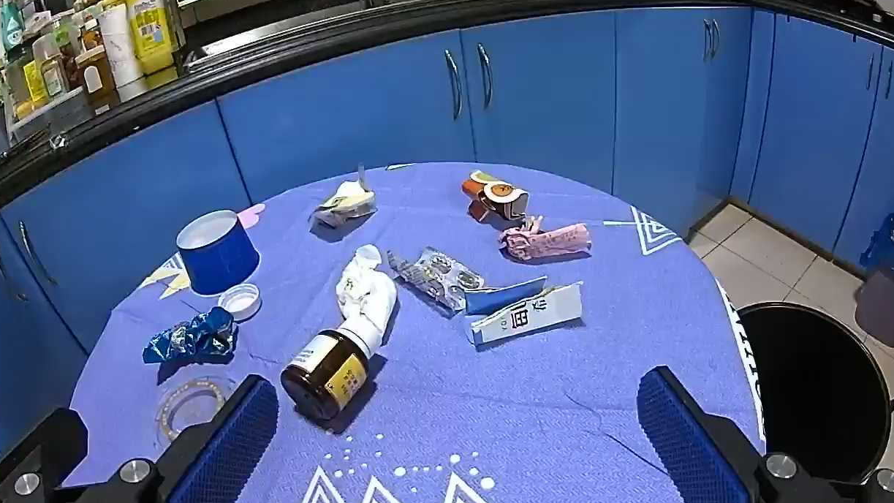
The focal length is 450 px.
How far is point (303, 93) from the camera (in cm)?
55.8
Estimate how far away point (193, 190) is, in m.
0.534
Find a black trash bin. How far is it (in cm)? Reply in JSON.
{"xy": [824, 391], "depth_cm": 35.5}
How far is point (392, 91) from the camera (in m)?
0.625
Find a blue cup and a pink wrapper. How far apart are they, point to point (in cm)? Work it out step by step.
Blue cup: at (216, 249), depth ≈ 37.3 cm
Pink wrapper: at (524, 243), depth ≈ 37.0 cm
Gap across the image ≈ 27.8 cm
Depth gap = 37.3 − 37.0 = 0.3 cm
Total distance = √(gap across the image² + depth gap²) = √(27.8² + 0.3²) = 27.8 cm
